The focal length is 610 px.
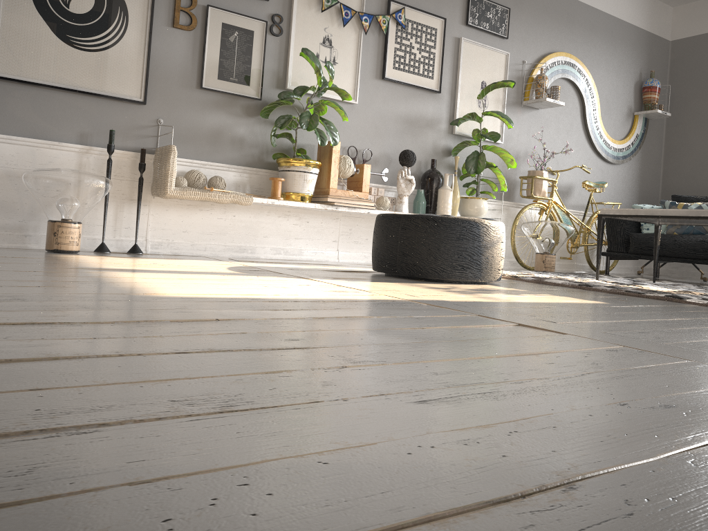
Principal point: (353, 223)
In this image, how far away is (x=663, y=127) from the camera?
6.82 meters

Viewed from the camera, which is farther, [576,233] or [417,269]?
[576,233]

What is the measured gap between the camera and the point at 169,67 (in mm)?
3739

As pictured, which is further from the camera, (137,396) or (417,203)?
(417,203)

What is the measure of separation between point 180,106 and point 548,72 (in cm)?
349

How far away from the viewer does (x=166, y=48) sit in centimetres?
372

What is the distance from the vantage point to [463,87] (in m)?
5.08

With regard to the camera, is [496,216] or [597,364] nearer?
[597,364]

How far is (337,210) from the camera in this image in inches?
161

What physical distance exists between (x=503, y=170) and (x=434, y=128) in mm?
869

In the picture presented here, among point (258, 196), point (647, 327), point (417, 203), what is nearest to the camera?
point (647, 327)

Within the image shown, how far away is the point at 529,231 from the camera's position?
5046 millimetres

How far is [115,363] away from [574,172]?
5692mm

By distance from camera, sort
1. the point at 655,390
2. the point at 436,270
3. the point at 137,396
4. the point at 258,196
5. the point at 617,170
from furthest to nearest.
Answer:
the point at 617,170 > the point at 258,196 > the point at 436,270 > the point at 655,390 > the point at 137,396

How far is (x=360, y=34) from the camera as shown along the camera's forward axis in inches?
177

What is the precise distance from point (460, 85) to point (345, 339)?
4142mm

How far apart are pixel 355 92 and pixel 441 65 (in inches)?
35.0

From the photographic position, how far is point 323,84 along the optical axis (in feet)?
13.1

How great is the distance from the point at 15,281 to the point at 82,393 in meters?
1.26

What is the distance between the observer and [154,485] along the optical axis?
0.51 m

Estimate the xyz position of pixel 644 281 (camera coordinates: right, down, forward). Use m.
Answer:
(2.15, 0.43, 4.53)

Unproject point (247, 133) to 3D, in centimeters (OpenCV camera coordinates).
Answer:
(-70, -59, 404)

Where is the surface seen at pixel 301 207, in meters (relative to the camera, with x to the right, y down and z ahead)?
(-0.34, -0.11, 3.93)
